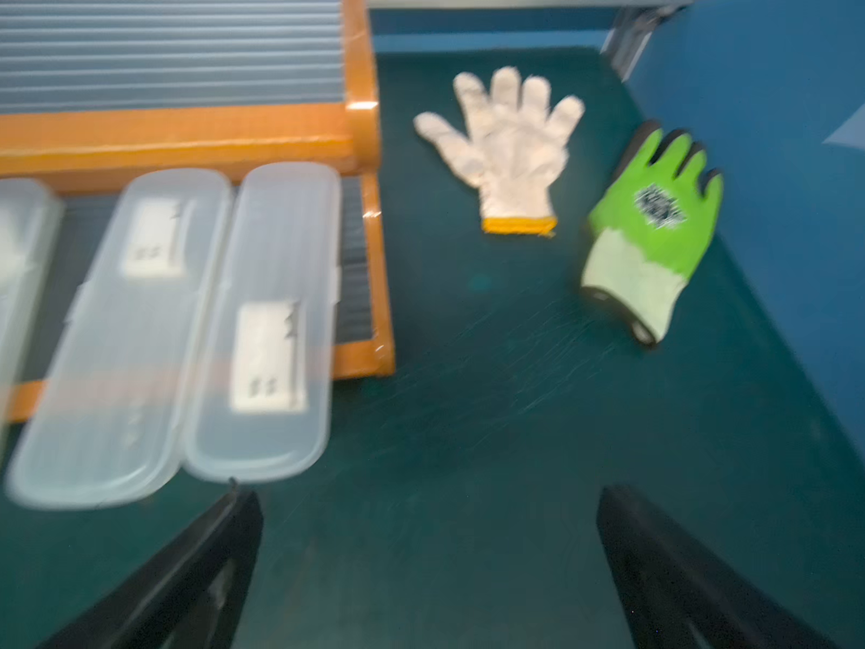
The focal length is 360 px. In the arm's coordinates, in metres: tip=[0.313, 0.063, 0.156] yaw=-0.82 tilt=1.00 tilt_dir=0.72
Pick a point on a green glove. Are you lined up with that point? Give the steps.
Green glove: at (654, 217)
Where the gripper would land if it went straight down: (416, 539)
Gap right in the image ~ 0.208 m
Gap up in the image ~ 0.236 m
Image right, in the arm's axes = (cos(yaw), sin(yaw)) = (cos(-0.82), sin(-0.82)) = (0.682, -0.731)
Image up, in the arm's axes = (-sin(yaw), cos(yaw)) = (0.731, 0.682)
Move = gap right * image right + gap up * image up = 0.208 * (0.682, -0.731) + 0.236 * (0.731, 0.682) = (0.314, 0.009) m
Goal = tip + move = (0.313, 0.063) + (0.314, 0.009) = (0.627, 0.072) m
Distance to move = sqrt(0.314**2 + 0.009**2) = 0.314 m
Lined up (within 0.02 m)? 0.314 >= 0.02, so no
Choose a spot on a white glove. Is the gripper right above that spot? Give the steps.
White glove: at (510, 158)
Where the gripper would land if it went straight down: (416, 539)
Gap right in the image ~ 0.088 m
Gap up in the image ~ 0.311 m
Image right, in the arm's axes = (cos(yaw), sin(yaw)) = (cos(-0.82), sin(-0.82)) = (0.682, -0.731)
Image up, in the arm's axes = (-sin(yaw), cos(yaw)) = (0.731, 0.682)
Move = gap right * image right + gap up * image up = 0.088 * (0.682, -0.731) + 0.311 * (0.731, 0.682) = (0.287, 0.148) m
Goal = tip + move = (0.313, 0.063) + (0.287, 0.148) = (0.600, 0.211) m
Distance to move = sqrt(0.287**2 + 0.148**2) = 0.323 m
Lined up (within 0.02 m)? 0.323 >= 0.02, so no
